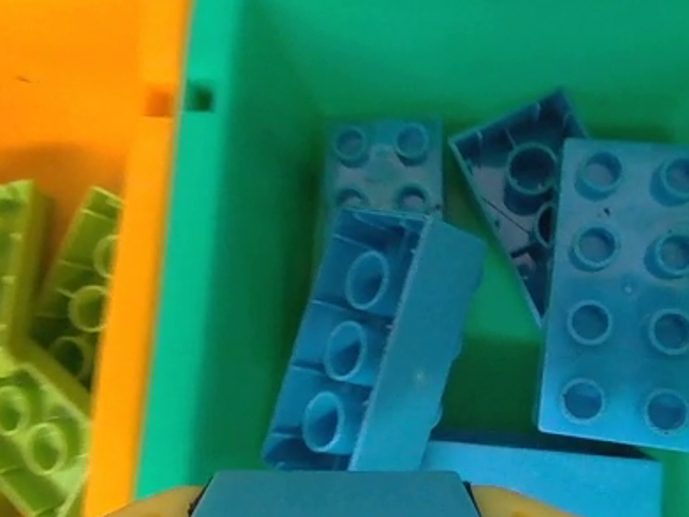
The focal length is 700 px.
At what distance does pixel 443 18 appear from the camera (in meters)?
0.142

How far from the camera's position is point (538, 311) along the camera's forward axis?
173 mm

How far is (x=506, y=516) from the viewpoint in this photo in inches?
3.18

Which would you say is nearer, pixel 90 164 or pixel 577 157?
pixel 577 157

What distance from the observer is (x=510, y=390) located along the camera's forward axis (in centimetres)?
18.6

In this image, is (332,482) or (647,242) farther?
(647,242)

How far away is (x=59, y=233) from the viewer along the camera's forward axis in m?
0.218

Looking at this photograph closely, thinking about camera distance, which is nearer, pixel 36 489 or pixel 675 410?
pixel 675 410

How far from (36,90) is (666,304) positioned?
183 mm

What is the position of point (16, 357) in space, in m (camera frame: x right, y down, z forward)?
(-0.079, 0.024, 0.165)

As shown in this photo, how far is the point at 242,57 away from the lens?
137mm

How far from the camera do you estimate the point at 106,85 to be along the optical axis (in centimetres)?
20.0

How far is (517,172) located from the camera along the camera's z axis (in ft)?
0.585

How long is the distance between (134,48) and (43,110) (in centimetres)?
6.7

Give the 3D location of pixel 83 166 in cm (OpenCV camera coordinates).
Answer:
(-8.4, -3.0, 22.3)

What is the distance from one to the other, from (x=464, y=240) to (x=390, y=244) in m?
0.018

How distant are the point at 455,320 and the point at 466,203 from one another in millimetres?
48
